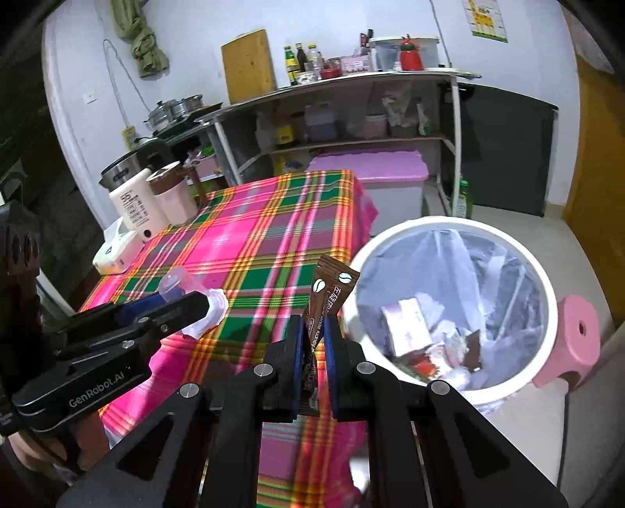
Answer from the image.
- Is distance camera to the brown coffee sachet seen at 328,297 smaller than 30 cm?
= Yes.
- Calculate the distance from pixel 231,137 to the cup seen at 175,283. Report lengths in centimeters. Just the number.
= 110.3
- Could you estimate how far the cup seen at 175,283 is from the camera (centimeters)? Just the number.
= 14.0
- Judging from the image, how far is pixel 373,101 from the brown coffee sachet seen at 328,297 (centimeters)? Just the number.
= 128.7
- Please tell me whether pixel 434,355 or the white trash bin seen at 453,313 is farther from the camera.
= white trash bin seen at 453,313
